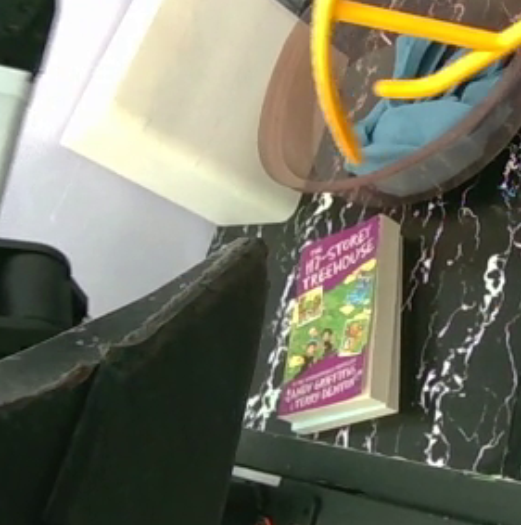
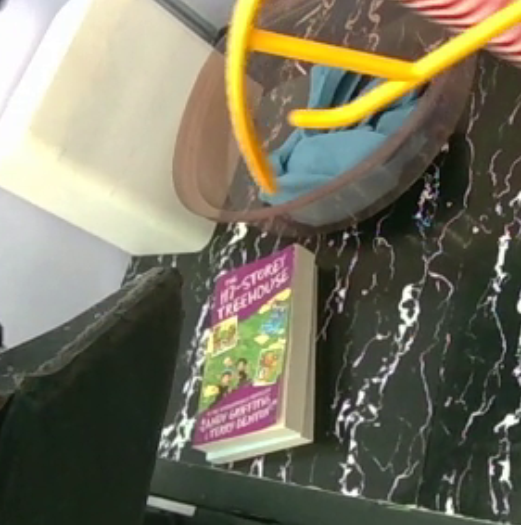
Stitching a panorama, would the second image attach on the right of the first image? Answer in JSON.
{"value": "yes"}
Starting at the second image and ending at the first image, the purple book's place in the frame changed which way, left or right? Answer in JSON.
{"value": "right"}
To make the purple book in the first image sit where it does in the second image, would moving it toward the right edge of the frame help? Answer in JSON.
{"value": "no"}
